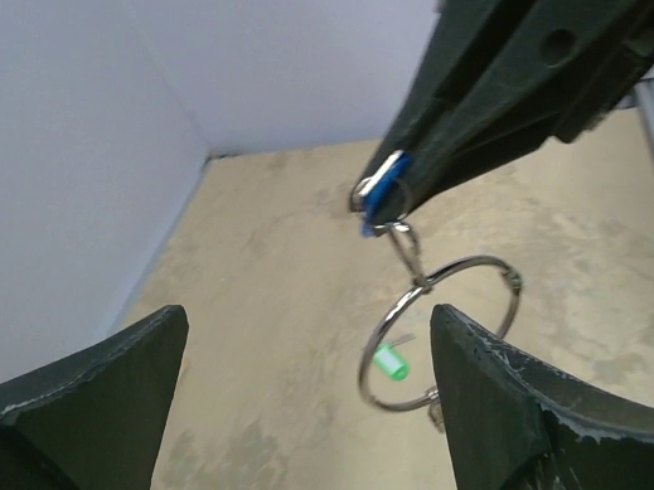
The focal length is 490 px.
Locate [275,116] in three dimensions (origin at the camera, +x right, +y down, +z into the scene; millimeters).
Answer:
(-93, -232, 881)

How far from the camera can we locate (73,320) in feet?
2.24

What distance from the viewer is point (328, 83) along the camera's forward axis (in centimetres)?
80.0

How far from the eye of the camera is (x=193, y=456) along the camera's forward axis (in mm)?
535

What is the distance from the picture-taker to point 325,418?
515 mm

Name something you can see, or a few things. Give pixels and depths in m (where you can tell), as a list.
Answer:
- blue-tagged key (381,195): 0.159 m
- keyring (378,339)
- green-tagged key (391,364): 0.528 m

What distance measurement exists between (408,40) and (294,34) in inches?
6.99

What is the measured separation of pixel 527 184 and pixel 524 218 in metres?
0.06

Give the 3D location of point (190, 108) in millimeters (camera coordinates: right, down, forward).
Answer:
(-256, -256, 918)

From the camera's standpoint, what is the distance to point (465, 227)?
62.5 cm

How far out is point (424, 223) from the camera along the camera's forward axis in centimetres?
65.1

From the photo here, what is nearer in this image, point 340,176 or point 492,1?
point 492,1

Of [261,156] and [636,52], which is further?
[261,156]

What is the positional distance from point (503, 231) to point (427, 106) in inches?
19.30

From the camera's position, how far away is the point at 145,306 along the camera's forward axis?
28.44 inches

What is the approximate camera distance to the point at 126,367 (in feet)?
0.34

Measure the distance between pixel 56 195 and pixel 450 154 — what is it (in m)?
0.66
